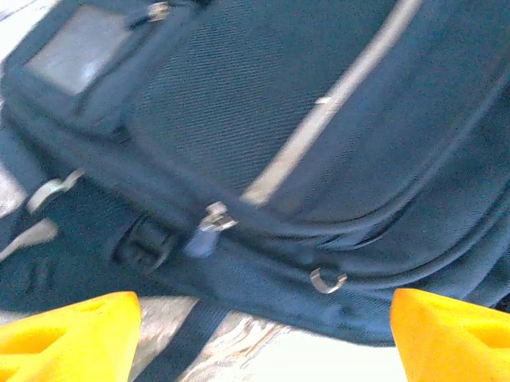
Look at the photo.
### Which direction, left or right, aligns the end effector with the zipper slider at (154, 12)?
Left.

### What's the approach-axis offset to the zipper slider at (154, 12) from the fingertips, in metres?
0.189 metres.

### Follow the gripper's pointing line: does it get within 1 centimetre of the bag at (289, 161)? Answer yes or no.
No.

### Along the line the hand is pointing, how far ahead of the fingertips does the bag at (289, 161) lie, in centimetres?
7.0 centimetres.

